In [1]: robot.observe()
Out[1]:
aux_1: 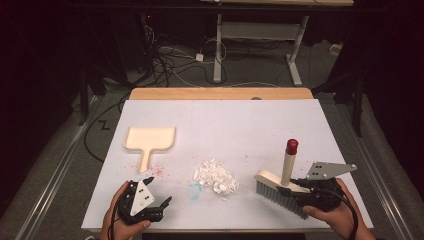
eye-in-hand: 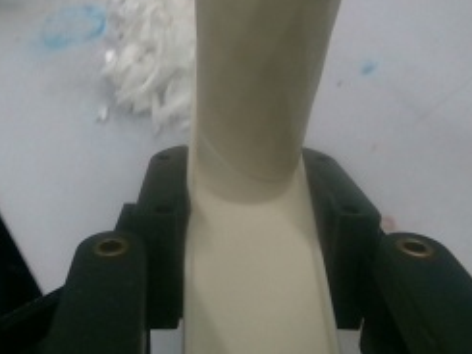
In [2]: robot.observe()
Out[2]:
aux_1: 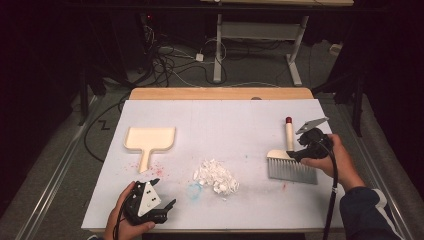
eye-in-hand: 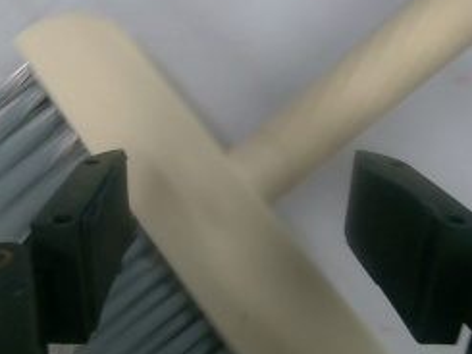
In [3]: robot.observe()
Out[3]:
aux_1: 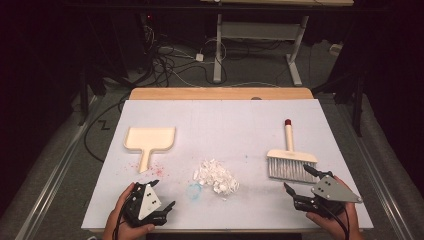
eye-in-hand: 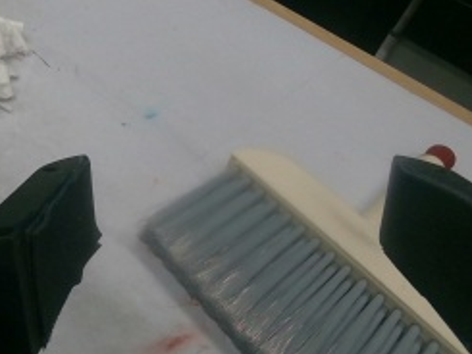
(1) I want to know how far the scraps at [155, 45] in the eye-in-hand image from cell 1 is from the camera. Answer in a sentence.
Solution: The camera is separated from the scraps at [155, 45] in the eye-in-hand image from cell 1 by 28.1 centimetres.
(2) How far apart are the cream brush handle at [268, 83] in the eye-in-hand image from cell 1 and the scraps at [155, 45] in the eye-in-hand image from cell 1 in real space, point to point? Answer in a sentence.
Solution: Measured in 3D, the distance from the cream brush handle at [268, 83] in the eye-in-hand image from cell 1 to the scraps at [155, 45] in the eye-in-hand image from cell 1 is 22.5 centimetres.
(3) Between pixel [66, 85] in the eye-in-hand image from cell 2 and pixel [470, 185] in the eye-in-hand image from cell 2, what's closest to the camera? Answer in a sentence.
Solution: Between pixel [66, 85] in the eye-in-hand image from cell 2 and pixel [470, 185] in the eye-in-hand image from cell 2, the one closer to the camera is pixel [66, 85] in the eye-in-hand image from cell 2.
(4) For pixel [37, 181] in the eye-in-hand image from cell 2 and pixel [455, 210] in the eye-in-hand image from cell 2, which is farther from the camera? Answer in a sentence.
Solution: From the camera's viewpoint, the farther of pixel [37, 181] in the eye-in-hand image from cell 2 and pixel [455, 210] in the eye-in-hand image from cell 2 is pixel [37, 181] in the eye-in-hand image from cell 2.
